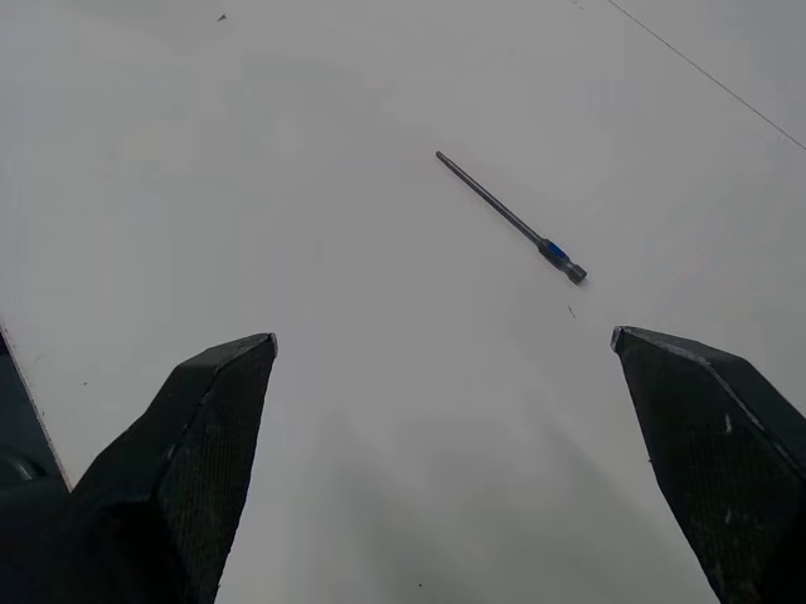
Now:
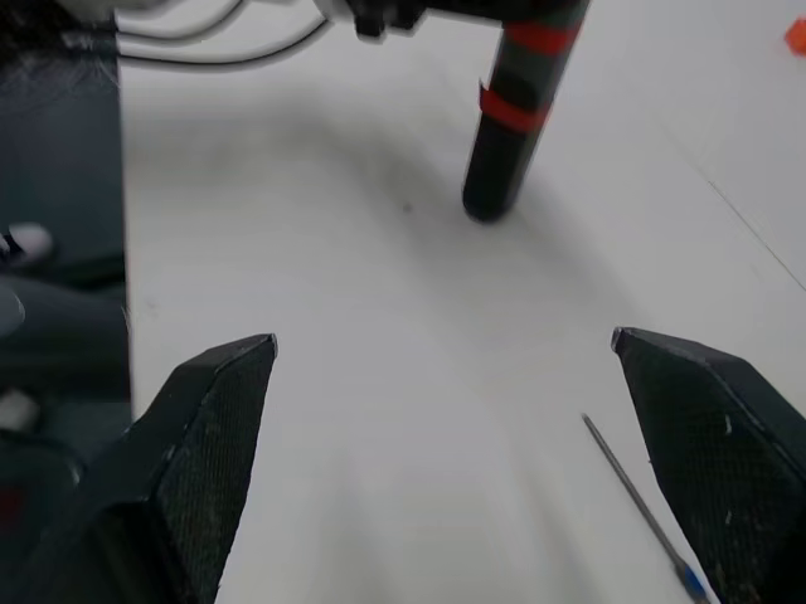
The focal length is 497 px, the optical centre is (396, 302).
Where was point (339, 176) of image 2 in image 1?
[134, 0]
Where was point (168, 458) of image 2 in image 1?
on the gripper
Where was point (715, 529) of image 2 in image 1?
on the gripper
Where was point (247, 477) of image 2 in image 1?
on the gripper
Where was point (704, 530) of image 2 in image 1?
on the gripper
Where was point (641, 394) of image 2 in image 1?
on the gripper
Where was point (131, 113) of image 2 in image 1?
out of view
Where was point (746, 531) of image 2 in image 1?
on the gripper
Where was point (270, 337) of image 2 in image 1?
on the gripper
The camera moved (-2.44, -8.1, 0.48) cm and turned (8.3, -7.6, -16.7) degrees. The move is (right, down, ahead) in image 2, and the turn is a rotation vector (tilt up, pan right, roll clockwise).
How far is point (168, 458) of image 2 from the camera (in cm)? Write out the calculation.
Same point in image 1: it moves with the camera, so can't triangulate
Depth: about 5.9 cm
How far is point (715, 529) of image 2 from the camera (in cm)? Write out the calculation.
Same point in image 1: it moves with the camera, so can't triangulate
Depth: about 7.0 cm
